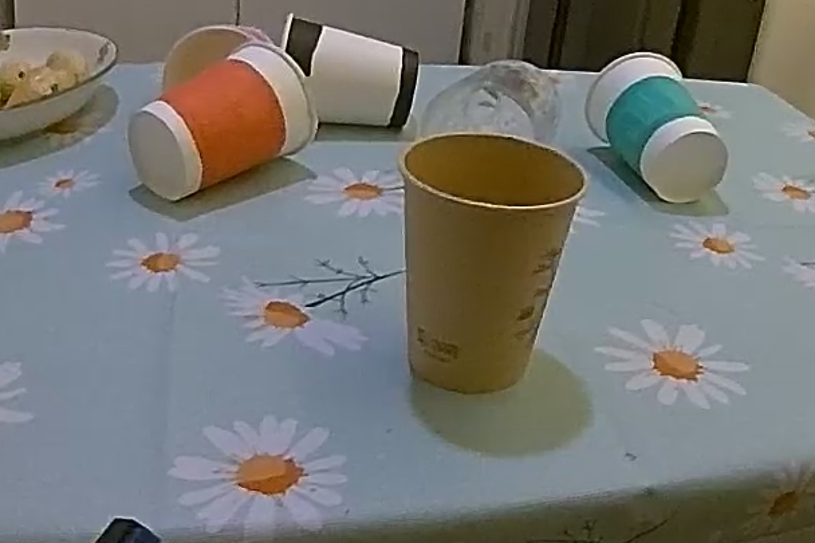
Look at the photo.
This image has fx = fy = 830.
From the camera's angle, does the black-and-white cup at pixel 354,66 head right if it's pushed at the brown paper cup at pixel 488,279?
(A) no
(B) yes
(B)
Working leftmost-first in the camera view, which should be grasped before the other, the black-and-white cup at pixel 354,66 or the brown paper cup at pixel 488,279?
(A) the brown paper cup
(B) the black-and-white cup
(B)
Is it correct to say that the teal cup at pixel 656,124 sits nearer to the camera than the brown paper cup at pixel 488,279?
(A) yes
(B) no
(B)
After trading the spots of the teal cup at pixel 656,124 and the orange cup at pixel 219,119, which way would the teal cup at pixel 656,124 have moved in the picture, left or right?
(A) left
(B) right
(A)
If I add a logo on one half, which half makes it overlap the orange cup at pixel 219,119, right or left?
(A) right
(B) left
(B)
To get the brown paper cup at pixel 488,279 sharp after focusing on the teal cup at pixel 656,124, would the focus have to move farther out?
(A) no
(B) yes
(A)
